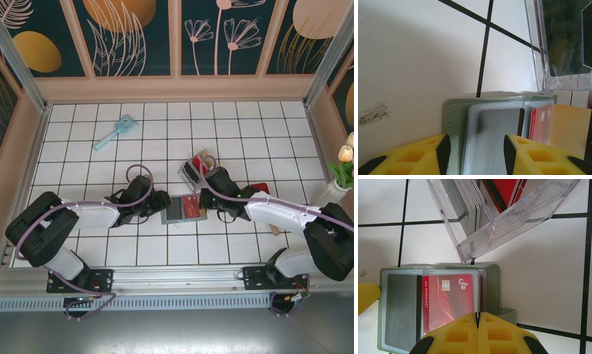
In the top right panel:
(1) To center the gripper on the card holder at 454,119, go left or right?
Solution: left
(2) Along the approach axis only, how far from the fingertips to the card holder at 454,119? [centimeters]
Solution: 0.9
